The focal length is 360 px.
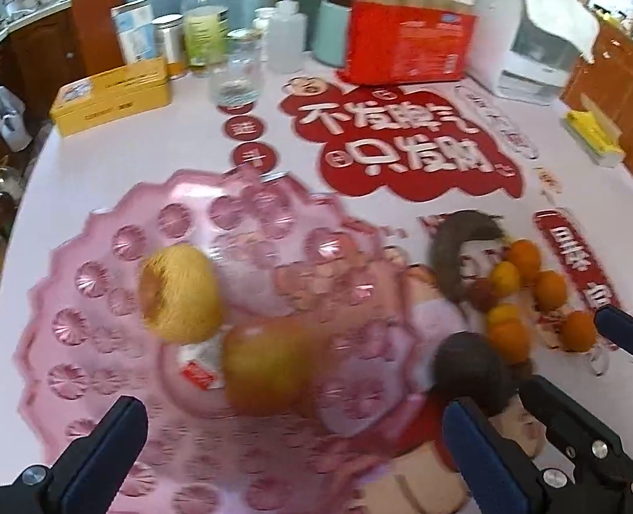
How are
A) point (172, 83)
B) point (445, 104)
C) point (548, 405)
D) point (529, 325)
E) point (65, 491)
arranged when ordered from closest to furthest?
point (65, 491), point (548, 405), point (529, 325), point (172, 83), point (445, 104)

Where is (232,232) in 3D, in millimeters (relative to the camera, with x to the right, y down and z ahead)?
(-70, -22, 296)

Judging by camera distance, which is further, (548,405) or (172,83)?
(172,83)

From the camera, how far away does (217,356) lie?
0.260m

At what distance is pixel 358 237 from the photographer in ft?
0.870

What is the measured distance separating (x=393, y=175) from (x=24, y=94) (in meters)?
2.122

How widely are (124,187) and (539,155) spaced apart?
2.083 feet

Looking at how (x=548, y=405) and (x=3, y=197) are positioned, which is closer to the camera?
(x=548, y=405)

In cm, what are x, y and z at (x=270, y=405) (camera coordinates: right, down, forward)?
(-2.6, 8.7, 19.6)

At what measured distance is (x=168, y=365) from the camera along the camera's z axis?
25.1 centimetres

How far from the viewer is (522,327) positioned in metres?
0.261

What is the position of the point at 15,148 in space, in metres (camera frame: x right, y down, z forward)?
(-1.369, -0.566, 1.169)

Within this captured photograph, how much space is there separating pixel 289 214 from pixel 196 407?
168 millimetres

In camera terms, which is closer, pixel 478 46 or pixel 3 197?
pixel 478 46

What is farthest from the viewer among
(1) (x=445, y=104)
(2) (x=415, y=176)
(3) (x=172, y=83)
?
(1) (x=445, y=104)

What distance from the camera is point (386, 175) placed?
0.414 metres

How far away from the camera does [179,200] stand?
0.931 ft

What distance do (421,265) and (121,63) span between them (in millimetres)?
596

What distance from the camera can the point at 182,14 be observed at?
1.459 feet

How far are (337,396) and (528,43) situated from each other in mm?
723

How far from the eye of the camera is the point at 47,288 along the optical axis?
0.213m

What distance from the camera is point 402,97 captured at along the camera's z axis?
54.9 centimetres

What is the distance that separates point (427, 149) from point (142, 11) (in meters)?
0.518
